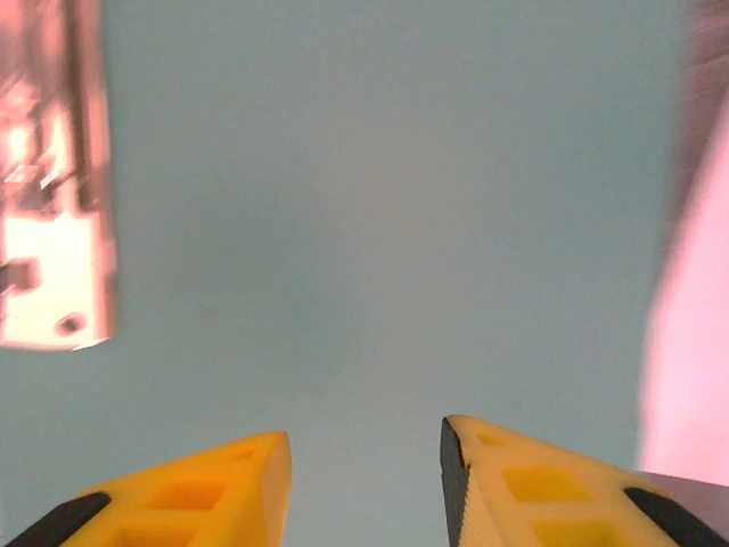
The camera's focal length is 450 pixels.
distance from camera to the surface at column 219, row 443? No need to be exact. Approximately 14 cm.
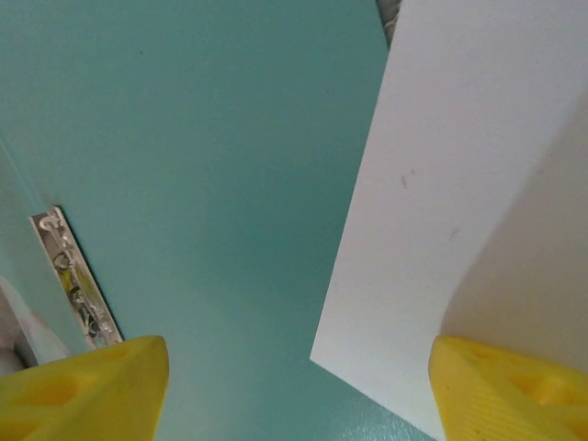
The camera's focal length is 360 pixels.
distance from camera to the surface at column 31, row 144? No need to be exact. Approximately 20 cm.
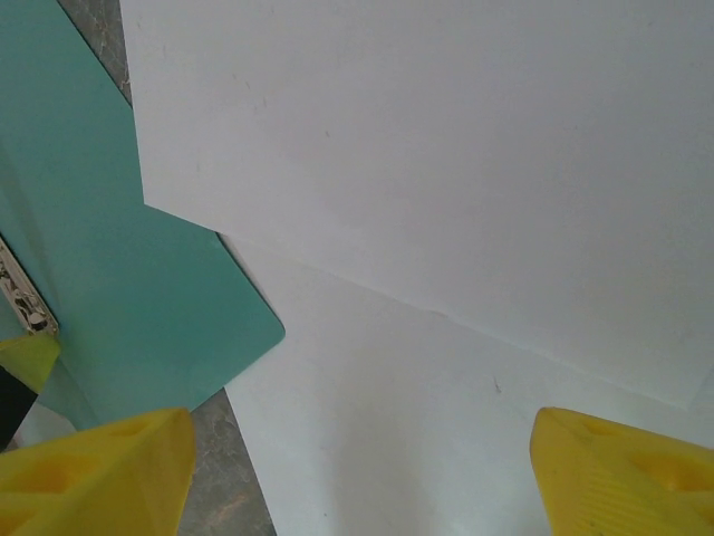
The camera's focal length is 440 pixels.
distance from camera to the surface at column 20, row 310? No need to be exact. Approximately 32 cm.
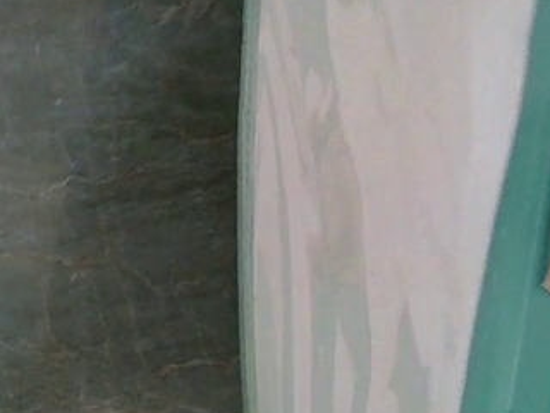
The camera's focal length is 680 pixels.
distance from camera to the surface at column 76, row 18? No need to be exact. Approximately 25 cm.
